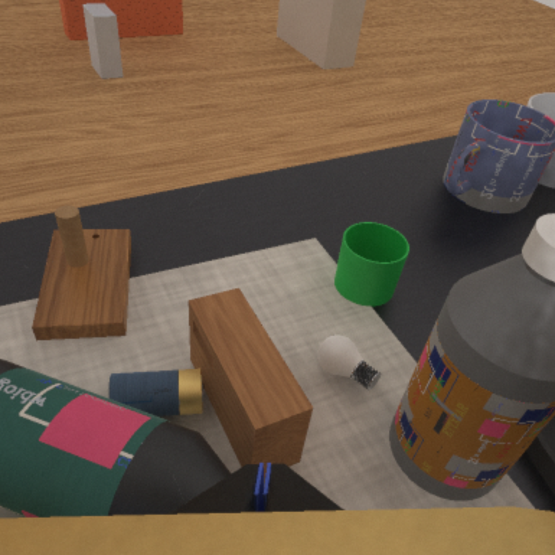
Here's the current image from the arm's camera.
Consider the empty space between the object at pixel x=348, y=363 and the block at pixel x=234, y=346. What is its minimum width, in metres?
~0.04 m.
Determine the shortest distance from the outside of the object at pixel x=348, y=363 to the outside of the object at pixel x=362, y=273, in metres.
~0.05 m.
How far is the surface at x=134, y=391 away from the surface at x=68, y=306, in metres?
~0.09 m.
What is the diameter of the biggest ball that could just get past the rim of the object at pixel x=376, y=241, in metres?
~0.05 m.
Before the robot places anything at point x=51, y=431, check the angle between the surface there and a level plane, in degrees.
~10 degrees.
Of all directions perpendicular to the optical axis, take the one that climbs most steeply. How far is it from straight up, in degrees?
~41 degrees.
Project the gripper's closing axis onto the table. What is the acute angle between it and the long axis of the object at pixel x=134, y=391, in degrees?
~9 degrees.
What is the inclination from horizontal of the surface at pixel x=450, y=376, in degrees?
~90 degrees.
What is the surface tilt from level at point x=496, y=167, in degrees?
~90 degrees.
